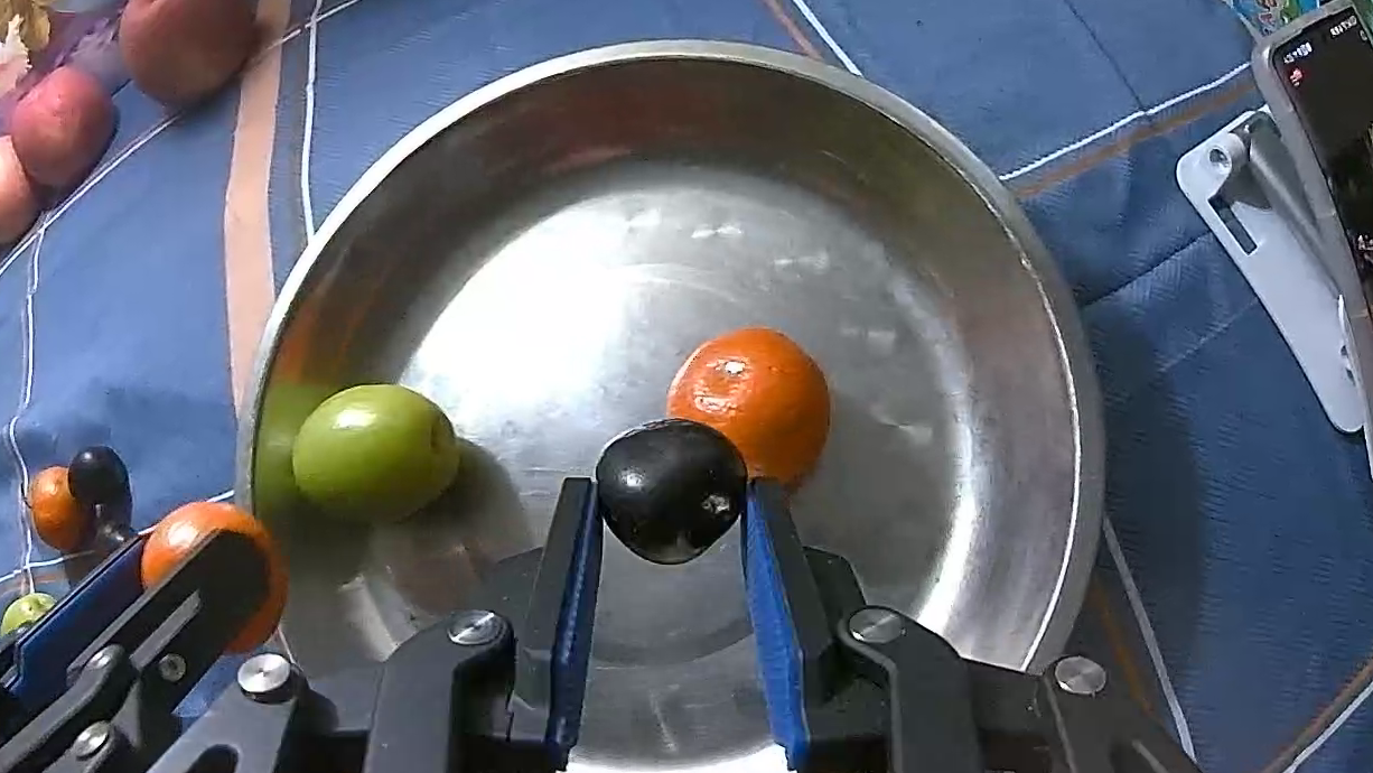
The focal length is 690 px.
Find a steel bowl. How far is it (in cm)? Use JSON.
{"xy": [532, 262], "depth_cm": 21.9}
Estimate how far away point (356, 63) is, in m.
0.27
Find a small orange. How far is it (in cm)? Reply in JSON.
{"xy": [750, 383], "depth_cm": 15.5}
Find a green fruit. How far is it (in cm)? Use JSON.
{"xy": [376, 454], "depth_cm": 17.0}
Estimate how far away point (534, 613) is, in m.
0.09
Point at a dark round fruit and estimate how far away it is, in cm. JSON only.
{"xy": [669, 480], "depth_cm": 11.7}
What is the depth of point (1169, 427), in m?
0.16
